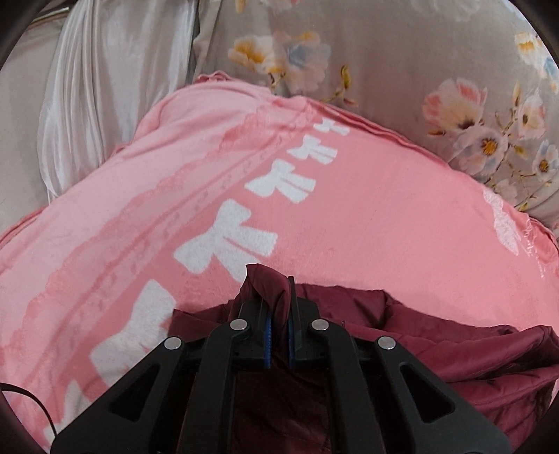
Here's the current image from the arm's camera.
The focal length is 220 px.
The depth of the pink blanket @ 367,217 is 0.299 meters.
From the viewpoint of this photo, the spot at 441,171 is 0.433 meters away.
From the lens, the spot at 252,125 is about 0.406 meters away.
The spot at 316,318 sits 0.079 meters from the camera.
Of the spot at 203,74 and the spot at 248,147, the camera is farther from the spot at 203,74.
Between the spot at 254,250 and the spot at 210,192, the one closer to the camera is the spot at 254,250.
